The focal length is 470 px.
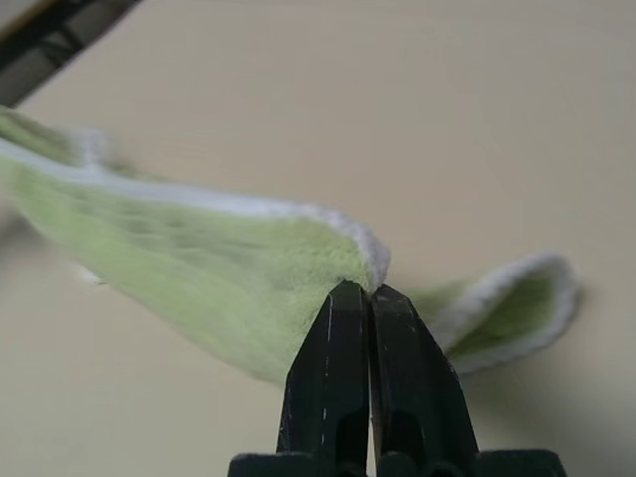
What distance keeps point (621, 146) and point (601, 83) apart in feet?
0.199

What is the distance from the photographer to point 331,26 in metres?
0.475

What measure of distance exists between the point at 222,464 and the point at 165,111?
0.363 meters

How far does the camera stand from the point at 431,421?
0.246 feet

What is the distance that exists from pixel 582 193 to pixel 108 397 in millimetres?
313

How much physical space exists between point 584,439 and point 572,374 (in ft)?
0.096

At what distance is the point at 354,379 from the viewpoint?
86 millimetres

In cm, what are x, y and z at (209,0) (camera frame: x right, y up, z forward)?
(-14.5, 31.6, 62.1)

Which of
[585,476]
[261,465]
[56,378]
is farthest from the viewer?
[56,378]

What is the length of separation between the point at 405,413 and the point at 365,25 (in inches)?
17.58

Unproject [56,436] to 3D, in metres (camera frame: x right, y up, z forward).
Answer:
(-0.165, -0.125, 0.283)

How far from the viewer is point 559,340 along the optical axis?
0.735 feet

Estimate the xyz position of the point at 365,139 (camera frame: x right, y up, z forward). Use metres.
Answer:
(0.036, 0.075, 0.355)

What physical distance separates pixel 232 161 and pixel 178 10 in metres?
0.367

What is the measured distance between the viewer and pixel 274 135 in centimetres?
39.5

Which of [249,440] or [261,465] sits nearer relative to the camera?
[261,465]

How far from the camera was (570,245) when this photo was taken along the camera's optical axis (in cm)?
25.2

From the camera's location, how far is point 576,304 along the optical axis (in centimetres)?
23.2

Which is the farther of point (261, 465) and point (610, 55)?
point (610, 55)

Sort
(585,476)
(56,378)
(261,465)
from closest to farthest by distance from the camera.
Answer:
(261,465), (585,476), (56,378)

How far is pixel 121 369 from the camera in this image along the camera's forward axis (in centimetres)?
29.3

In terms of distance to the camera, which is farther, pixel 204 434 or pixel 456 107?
pixel 456 107

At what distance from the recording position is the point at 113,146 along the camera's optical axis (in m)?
0.470
